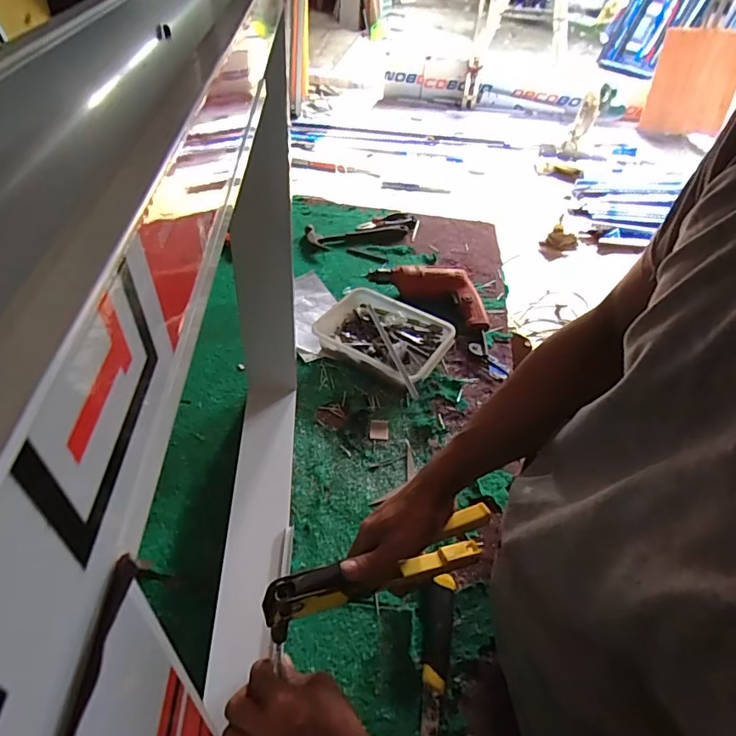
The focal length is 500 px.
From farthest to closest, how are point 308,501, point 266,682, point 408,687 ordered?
point 308,501, point 408,687, point 266,682

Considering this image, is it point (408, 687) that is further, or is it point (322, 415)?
point (322, 415)

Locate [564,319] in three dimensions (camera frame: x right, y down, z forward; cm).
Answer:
(80.7, -20.1, 210.1)

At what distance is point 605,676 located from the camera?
308 mm

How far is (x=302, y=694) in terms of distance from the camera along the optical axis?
467 mm

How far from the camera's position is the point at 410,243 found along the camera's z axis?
1.22 metres

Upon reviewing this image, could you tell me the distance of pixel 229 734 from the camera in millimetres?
464

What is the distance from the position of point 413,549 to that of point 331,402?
14.81 inches

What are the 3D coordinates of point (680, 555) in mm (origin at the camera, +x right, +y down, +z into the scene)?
(134, 80, 224)

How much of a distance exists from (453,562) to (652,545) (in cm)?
35.9

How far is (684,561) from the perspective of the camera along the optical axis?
22.1 centimetres

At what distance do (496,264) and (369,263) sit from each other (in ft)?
0.98

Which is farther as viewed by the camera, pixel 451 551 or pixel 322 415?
pixel 322 415

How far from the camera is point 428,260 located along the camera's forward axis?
3.858ft

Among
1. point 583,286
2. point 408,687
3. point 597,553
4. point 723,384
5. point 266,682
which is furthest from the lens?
point 583,286

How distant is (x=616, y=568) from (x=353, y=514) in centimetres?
47.2

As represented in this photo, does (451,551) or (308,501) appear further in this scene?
(308,501)

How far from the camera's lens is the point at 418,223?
1.28 meters

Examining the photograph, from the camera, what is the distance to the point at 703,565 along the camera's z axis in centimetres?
21.0

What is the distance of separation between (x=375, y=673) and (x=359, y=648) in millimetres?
30

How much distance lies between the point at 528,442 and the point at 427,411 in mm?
345

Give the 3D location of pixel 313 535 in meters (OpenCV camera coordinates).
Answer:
(-0.074, 0.221, 0.674)

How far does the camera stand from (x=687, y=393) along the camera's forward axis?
0.808 feet
